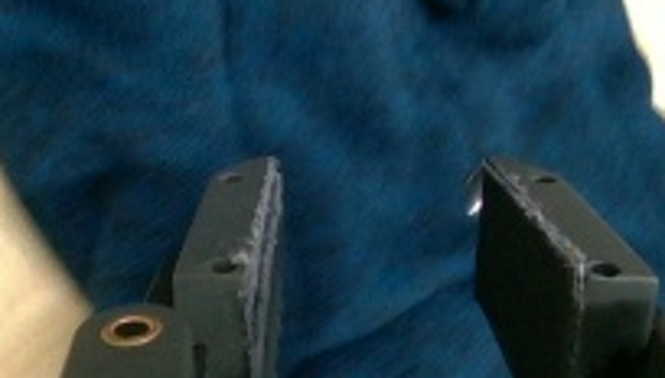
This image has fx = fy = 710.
> Find which of pixel <115, 259> and pixel <295, 66> lies farther from the camera. Reply in plain English.
That's pixel <295, 66>.
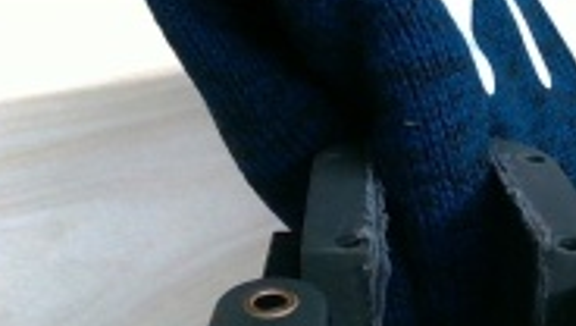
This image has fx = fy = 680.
> Find which of pixel <67, 180> and pixel <327, 208> lies farther from the camera. Reply in plain English.
That's pixel <67, 180>.
